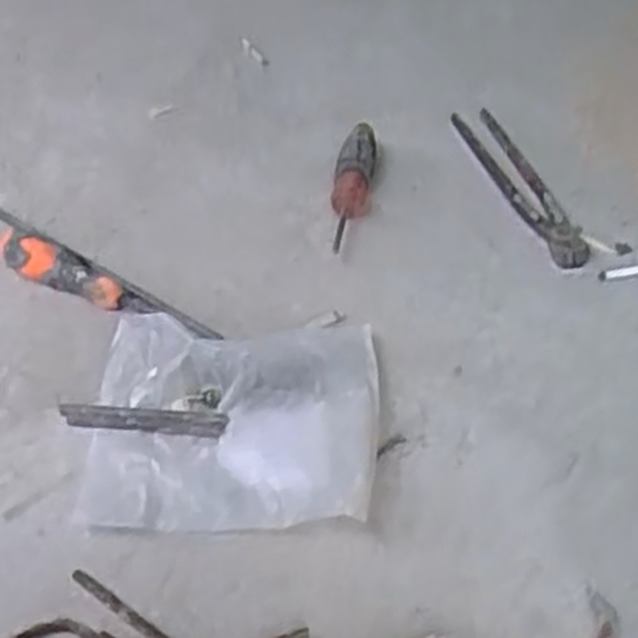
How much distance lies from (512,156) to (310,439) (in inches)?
14.20

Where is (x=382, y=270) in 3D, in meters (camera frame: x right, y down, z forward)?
(0.052, -0.039, 0.784)

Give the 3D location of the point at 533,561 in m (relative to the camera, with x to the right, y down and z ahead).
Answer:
(0.133, 0.151, 0.597)

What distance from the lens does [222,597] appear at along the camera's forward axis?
590 mm

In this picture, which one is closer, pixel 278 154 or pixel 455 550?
pixel 455 550

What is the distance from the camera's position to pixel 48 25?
3.545ft

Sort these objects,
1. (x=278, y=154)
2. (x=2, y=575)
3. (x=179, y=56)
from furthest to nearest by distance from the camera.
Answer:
(x=179, y=56) > (x=278, y=154) > (x=2, y=575)

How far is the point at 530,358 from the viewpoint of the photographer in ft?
2.337

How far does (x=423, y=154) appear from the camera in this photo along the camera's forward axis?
883 mm

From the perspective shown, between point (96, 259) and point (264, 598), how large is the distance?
1.111ft

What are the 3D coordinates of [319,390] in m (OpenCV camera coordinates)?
(0.001, 0.050, 0.677)

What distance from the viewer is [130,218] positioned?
32.87 inches

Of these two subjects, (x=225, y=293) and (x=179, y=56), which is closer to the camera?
(x=225, y=293)

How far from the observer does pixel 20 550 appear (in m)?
0.609

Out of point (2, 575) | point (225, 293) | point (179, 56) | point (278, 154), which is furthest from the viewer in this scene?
point (179, 56)

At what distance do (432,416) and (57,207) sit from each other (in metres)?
0.381

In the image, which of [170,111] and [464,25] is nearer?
[170,111]

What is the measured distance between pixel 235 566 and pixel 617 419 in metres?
0.283

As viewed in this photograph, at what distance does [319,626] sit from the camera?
1.886 feet

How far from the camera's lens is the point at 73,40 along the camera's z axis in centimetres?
109.0

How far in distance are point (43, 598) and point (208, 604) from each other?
101mm

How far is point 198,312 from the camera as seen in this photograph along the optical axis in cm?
77.1

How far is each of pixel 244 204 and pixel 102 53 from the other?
0.328 metres
